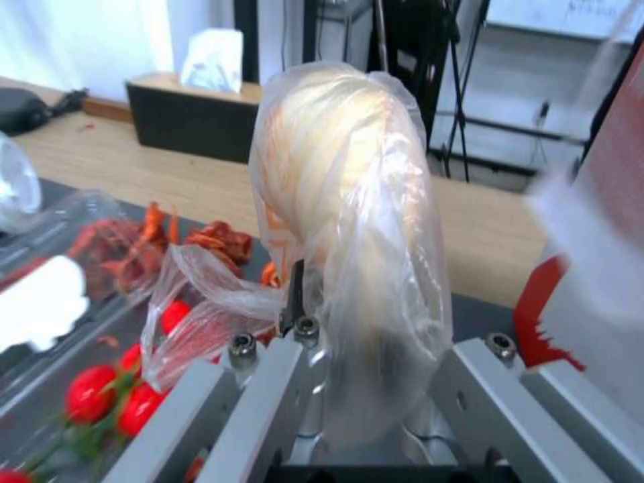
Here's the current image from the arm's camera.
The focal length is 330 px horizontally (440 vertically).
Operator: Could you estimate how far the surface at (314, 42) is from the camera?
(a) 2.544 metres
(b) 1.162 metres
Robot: b
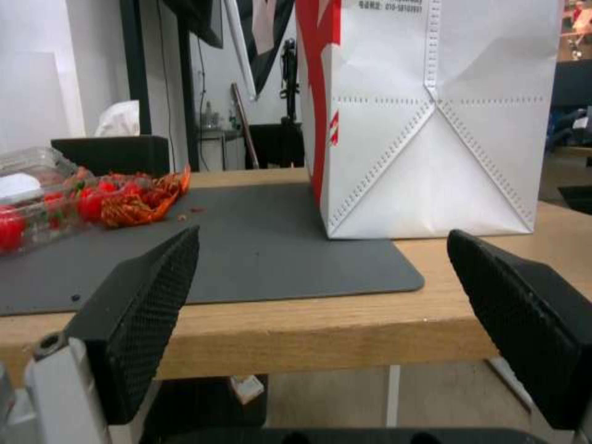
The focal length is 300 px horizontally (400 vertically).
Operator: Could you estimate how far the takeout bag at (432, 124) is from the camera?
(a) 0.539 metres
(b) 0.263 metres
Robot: b
